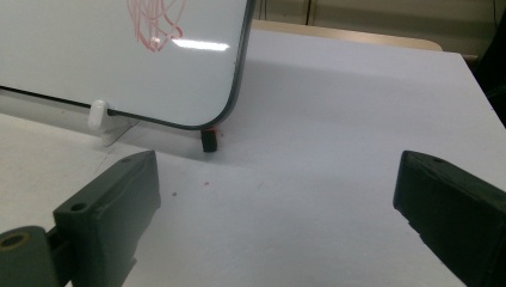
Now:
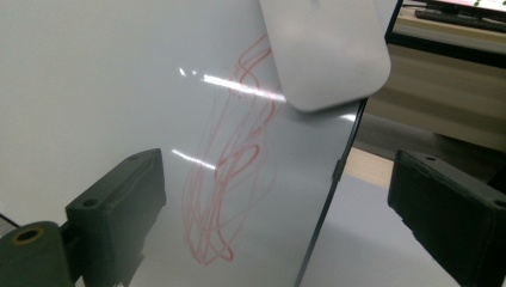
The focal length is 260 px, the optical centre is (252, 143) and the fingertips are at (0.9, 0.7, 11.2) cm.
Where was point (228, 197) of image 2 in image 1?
out of view
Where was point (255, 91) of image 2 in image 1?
out of view
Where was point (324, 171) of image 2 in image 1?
out of view
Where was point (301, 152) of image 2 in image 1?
out of view
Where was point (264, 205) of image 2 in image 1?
out of view
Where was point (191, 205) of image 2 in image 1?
[136, 1]
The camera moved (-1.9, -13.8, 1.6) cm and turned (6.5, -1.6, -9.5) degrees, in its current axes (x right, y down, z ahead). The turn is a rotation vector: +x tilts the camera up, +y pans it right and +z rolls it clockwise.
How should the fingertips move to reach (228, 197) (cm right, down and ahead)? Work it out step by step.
In image 1: out of view, so can't triangulate
Depth: about 17.8 cm
Right of the camera = (x - centre x) * depth / focal length = (228 - 252) * 17.8 / 260 = -1.6 cm
Down from the camera = (y - centre y) * depth / focal length = (197 - 143) * 17.8 / 260 = 3.7 cm
Offset = (right, down, depth) - fingertips = (-1.6, 3.7, 17.8) - (0.9, 0.7, 11.2) = (-2.5, 3.0, 6.6) cm
Would closing now pinch that exact spot? no
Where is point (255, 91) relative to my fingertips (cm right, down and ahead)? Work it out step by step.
In image 1: out of view, so can't triangulate
Depth: about 18.0 cm
Right of the camera = (x - centre x) * depth / focal length = (255 - 252) * 18.0 / 260 = 0.2 cm
Down from the camera = (y - centre y) * depth / focal length = (91 - 143) * 18.0 / 260 = -3.6 cm
Offset = (right, down, depth) - fingertips = (0.2, -3.6, 18.0) - (0.9, 0.7, 11.2) = (-0.7, -4.3, 6.8) cm
Would closing now pinch that exact spot? no
